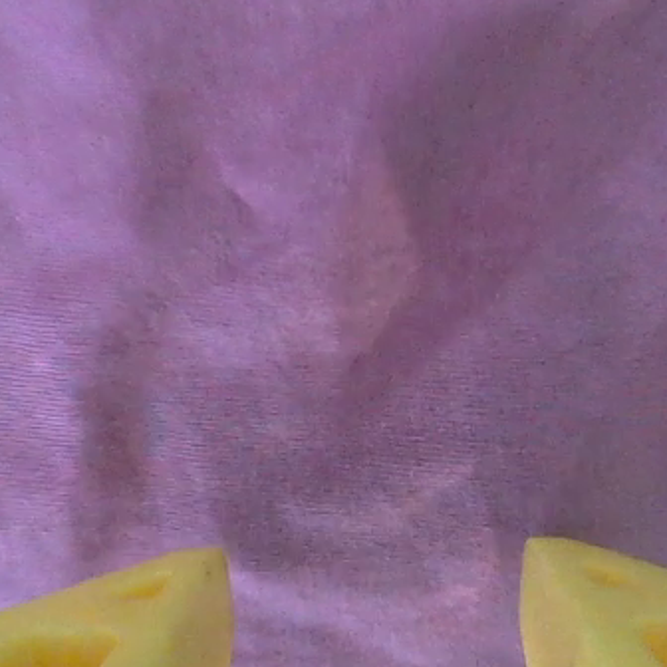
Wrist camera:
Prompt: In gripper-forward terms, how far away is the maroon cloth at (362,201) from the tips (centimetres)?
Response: 2.0 cm in the pointing direction.

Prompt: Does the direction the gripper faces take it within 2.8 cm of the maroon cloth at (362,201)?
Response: No.

